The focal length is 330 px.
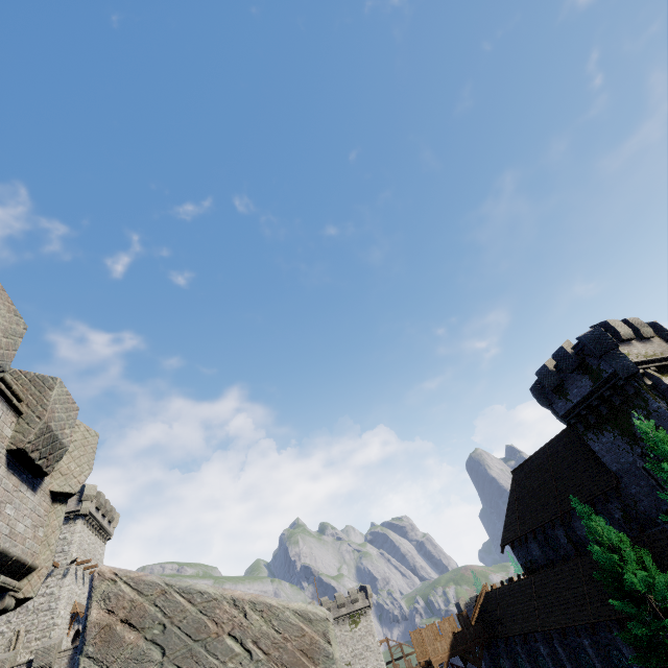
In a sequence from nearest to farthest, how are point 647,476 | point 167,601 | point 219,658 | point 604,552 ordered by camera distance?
point 219,658
point 167,601
point 604,552
point 647,476

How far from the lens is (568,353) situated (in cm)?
2477

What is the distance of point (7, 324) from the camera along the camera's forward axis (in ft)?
20.3

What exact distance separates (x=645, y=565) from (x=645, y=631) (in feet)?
10.8

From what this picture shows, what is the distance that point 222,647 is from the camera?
1.69m

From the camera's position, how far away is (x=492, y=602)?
33.0 meters

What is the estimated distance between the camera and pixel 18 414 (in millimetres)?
7145

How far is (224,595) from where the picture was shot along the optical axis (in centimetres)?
184

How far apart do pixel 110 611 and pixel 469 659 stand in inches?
1620

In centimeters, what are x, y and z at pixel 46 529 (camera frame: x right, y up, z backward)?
(-674, -458, -782)

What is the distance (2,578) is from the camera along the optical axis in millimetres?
6398

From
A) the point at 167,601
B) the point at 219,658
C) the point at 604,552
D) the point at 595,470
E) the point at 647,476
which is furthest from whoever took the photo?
the point at 595,470

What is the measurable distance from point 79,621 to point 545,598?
46.0 meters

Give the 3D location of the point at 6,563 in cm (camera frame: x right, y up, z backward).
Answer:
(-637, -446, -650)

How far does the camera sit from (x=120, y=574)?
1.83m

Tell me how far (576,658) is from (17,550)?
1370 inches

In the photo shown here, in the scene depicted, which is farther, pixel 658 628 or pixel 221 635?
pixel 658 628

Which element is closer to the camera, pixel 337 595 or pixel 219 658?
pixel 219 658

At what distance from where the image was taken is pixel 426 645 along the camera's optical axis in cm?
2969

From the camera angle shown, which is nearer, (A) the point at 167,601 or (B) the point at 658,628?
(A) the point at 167,601

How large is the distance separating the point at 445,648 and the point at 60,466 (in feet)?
120

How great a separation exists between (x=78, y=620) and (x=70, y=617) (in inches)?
97.7

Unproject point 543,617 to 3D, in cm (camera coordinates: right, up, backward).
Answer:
(1643, -2224, -2622)
